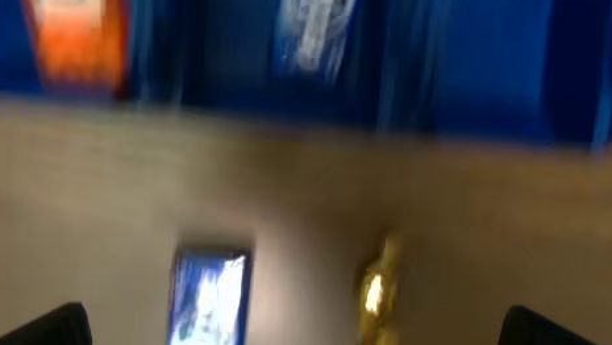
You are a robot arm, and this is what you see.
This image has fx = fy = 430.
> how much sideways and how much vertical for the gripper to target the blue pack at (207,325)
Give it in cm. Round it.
5cm to the left; 9cm down.
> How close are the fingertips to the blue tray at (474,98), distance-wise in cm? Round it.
About 18cm.
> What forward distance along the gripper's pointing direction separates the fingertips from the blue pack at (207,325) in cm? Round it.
About 7cm.
